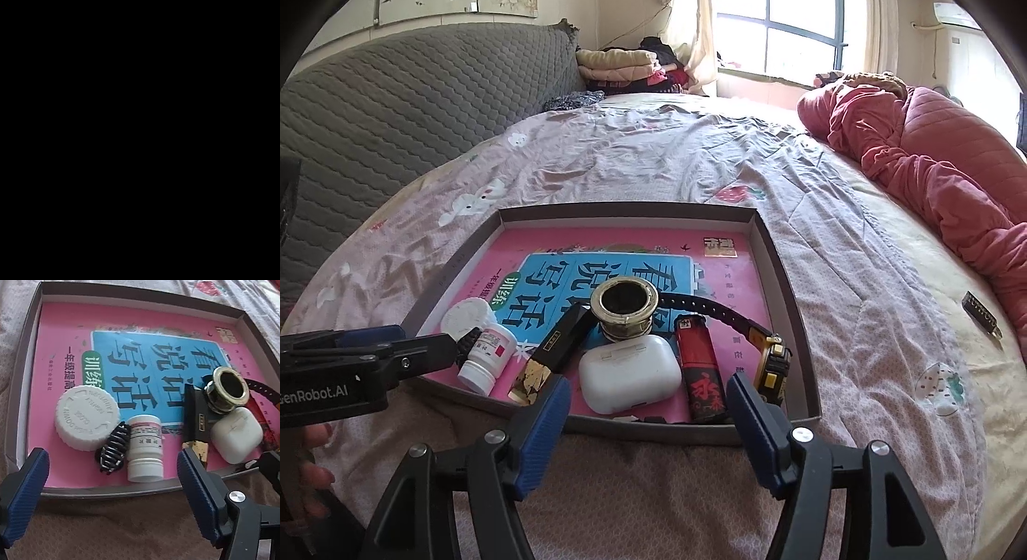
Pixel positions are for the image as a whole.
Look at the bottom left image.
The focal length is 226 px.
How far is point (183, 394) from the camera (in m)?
0.22
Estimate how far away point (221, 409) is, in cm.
19.9
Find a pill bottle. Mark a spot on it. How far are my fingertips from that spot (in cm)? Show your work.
Where the fingertips would meet: at (114, 451), depth ≈ 13.1 cm
Pill bottle: at (145, 449), depth ≈ 15.3 cm
Forward = object depth - fingertip depth = 15.3 - 13.1 = 2.2 cm
Right of the fingertips ≈ 2.1 cm
Down from the fingertips ≈ 0.5 cm
Straight-line distance = sqrt(forward^2 + right^2 + down^2) = sqrt(2.2^2 + 2.1^2 + 0.5^2) = 3.1 cm
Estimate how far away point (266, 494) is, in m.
0.18
